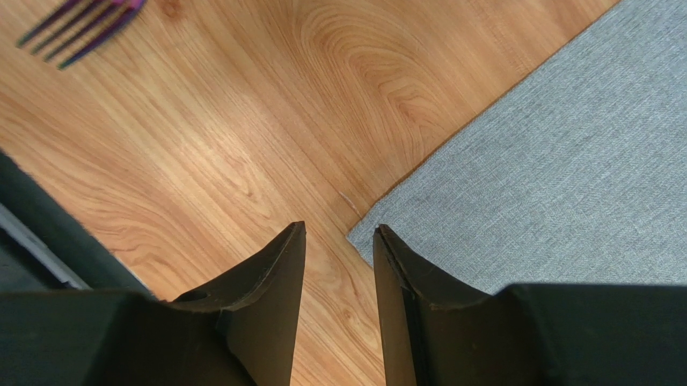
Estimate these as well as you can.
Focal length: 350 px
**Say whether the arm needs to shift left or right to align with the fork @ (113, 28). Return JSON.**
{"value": "left"}

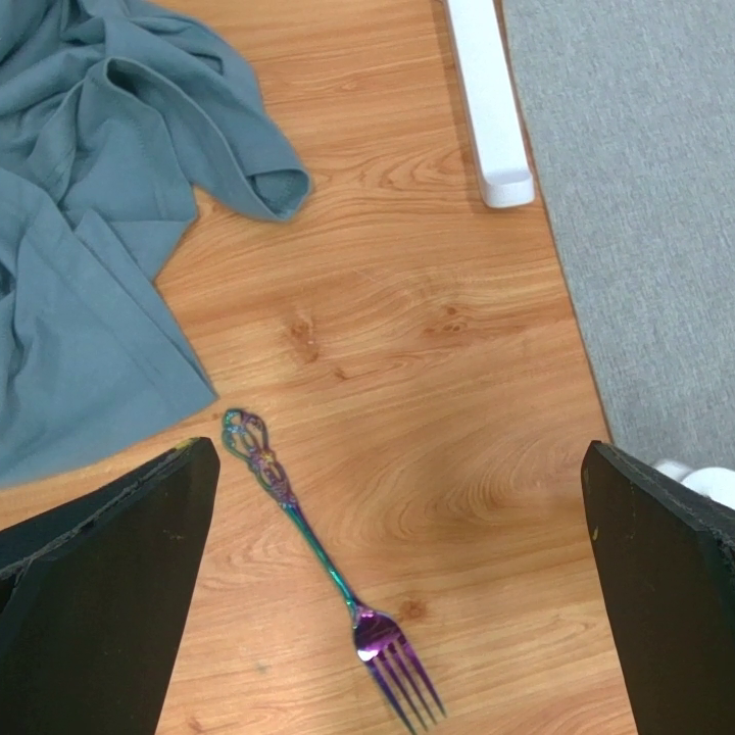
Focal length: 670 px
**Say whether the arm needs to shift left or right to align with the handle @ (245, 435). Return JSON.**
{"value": "left"}

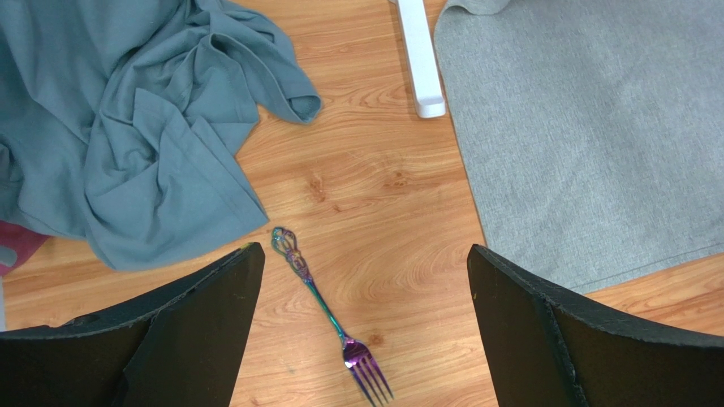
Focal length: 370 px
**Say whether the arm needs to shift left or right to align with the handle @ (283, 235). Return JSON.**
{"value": "left"}

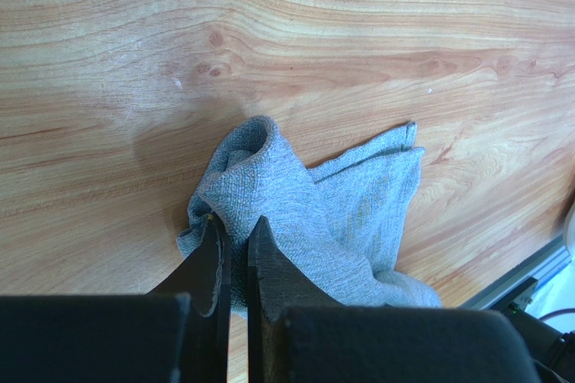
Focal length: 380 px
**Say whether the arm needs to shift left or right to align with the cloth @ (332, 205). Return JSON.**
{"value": "right"}

